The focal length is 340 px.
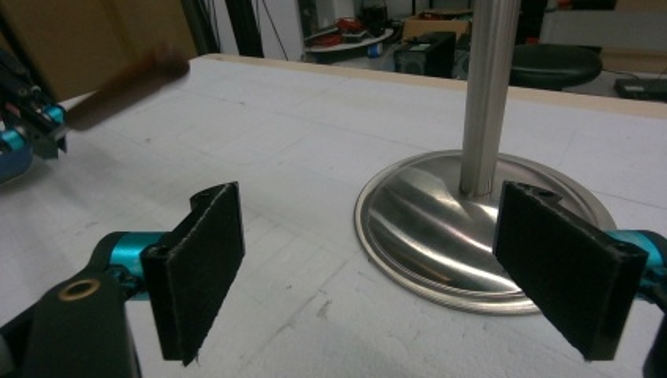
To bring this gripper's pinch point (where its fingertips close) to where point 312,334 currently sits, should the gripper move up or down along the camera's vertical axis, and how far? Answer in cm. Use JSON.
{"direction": "down", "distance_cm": 6.2}

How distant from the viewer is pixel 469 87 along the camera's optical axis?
6.79 inches

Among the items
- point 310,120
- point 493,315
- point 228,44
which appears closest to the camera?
point 493,315

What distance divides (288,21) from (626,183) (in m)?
2.440

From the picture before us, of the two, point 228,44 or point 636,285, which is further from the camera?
point 228,44

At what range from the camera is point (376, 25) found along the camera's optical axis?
9.299ft

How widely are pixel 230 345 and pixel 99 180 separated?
23.9 cm

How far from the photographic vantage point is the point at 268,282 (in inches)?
7.41

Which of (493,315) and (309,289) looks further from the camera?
(309,289)

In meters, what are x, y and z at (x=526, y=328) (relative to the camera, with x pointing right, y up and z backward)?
(0.084, -0.061, -0.148)

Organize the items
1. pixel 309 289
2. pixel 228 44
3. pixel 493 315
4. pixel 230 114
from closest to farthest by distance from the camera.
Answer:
1. pixel 493 315
2. pixel 309 289
3. pixel 230 114
4. pixel 228 44

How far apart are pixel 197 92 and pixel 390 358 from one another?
0.467 metres

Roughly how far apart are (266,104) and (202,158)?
0.413 ft

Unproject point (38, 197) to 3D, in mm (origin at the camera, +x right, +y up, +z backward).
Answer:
(-261, -8, -301)

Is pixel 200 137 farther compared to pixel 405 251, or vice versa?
pixel 200 137

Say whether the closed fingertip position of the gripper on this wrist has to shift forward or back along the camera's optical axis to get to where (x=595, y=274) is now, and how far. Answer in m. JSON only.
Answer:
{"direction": "back", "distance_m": 0.046}

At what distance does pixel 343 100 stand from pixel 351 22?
105.51 inches

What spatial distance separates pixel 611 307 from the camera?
0.214 ft

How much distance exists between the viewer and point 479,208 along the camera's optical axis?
7.89 inches

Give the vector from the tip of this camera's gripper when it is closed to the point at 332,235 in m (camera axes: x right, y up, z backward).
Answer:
(-0.009, -0.022, -0.100)

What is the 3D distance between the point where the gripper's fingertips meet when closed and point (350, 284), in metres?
0.081

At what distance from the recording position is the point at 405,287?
0.571 ft

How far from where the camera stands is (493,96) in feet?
0.550

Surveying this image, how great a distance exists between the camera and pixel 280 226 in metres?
0.226

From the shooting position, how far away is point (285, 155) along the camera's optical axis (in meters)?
0.305

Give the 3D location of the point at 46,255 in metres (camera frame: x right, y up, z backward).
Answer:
(-0.196, -0.046, -0.232)

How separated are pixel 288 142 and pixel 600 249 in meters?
0.281
